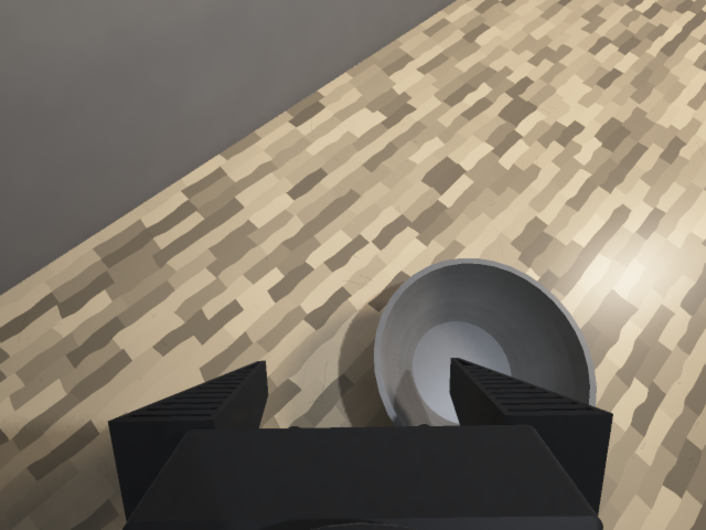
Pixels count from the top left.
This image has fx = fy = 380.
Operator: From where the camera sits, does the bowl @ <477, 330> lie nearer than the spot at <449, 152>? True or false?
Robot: True.
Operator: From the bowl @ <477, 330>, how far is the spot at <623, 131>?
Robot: 8.1 in.
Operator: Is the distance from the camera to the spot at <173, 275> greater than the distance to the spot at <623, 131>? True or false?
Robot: False.
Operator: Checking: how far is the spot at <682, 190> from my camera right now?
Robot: 10.4 in.
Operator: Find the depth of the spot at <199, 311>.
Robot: 8.1 in.
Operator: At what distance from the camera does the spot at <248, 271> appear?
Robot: 8.6 in.
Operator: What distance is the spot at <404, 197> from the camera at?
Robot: 9.7 in.
